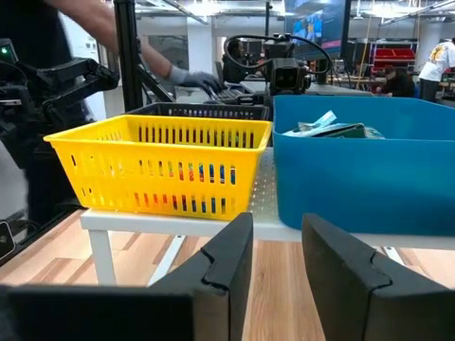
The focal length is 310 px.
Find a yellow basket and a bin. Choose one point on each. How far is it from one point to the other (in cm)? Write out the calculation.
Yellow basket: at (158, 165), depth: about 21.0 cm
Bin: at (451, 179), depth: about 18.6 cm
Offset across the image: about 18.5 cm
Depth offset = 21.0 - 18.6 = 2.4 cm
Total distance = sqrt(offset across the image^2 + depth offset^2) = sqrt(18.5^2 + 2.4^2) = 18.7 cm
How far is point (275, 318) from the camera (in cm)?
32.1
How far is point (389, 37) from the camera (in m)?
3.856
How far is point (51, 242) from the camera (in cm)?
43.8
